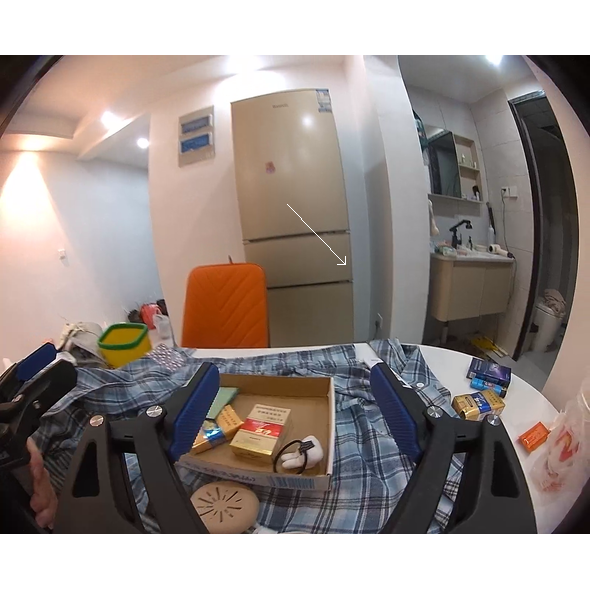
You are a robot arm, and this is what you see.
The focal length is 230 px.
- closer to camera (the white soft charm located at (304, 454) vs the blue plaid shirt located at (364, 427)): The white soft charm
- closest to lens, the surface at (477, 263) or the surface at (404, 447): The surface at (404, 447)
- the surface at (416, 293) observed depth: 116.8 cm
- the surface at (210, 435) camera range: 25.2 cm
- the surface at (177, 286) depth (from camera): 167.9 cm
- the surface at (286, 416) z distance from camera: 28.6 cm
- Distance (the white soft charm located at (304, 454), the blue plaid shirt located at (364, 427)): 10.0 cm
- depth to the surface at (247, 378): 36.4 cm
